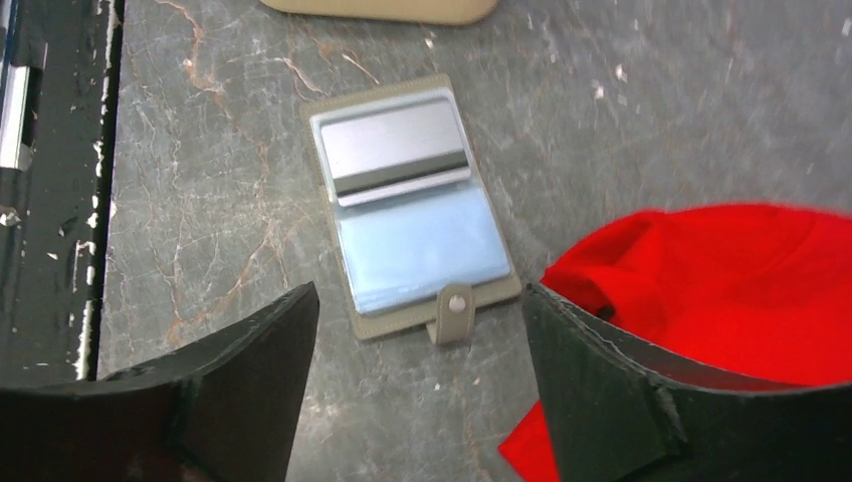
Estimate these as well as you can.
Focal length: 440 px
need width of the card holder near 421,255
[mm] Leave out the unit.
99

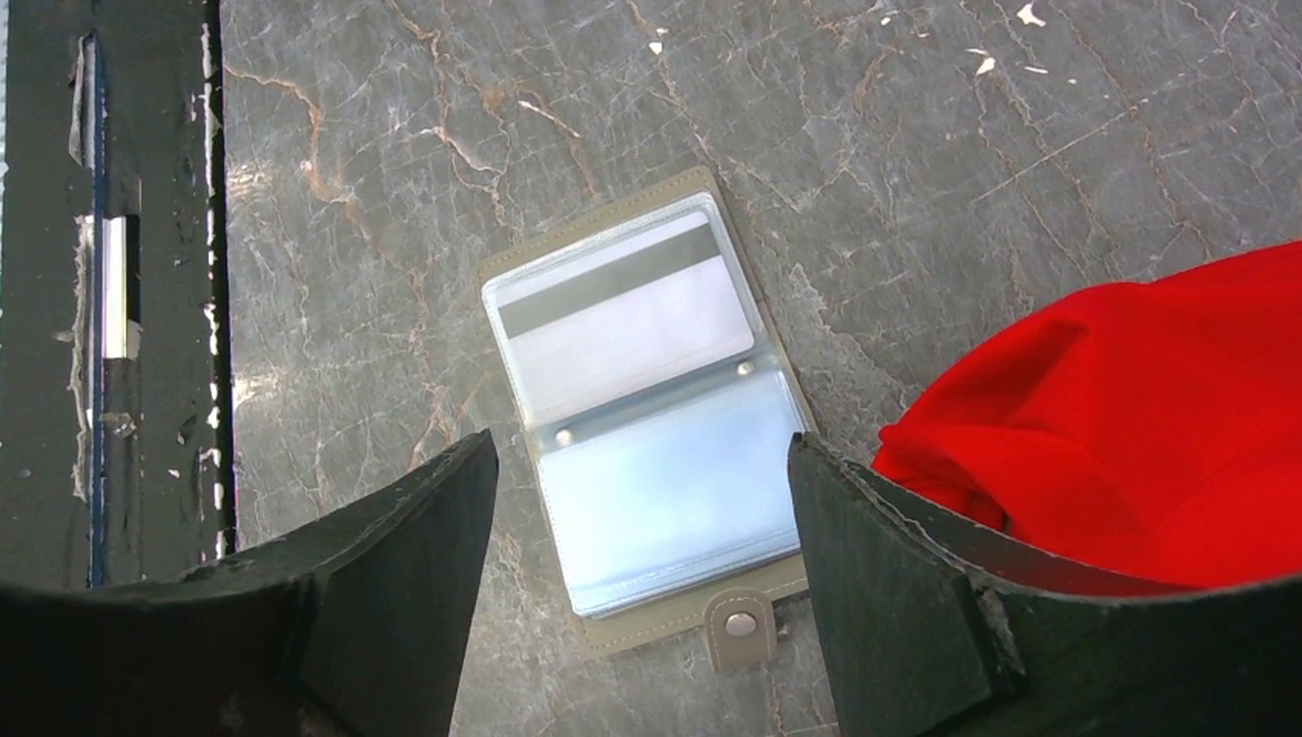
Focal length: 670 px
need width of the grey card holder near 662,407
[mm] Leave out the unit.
99

